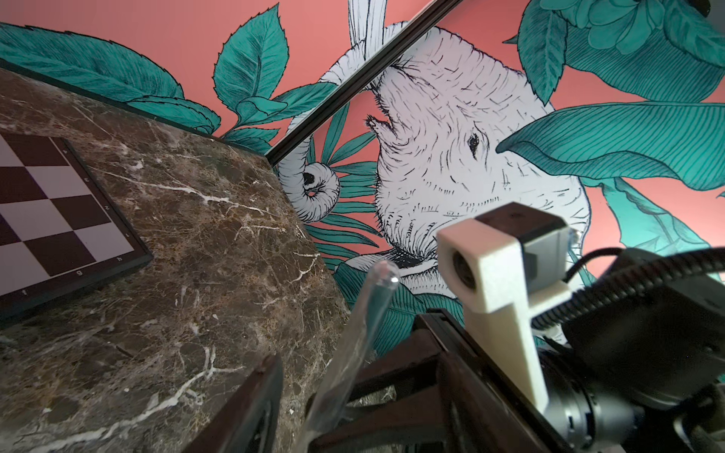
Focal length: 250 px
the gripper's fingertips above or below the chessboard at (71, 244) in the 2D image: Below
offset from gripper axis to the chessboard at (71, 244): Left 24.3 cm / down 2.8 cm
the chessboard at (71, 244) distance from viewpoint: 21.7 cm
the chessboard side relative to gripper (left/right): Left
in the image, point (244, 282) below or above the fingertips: Above
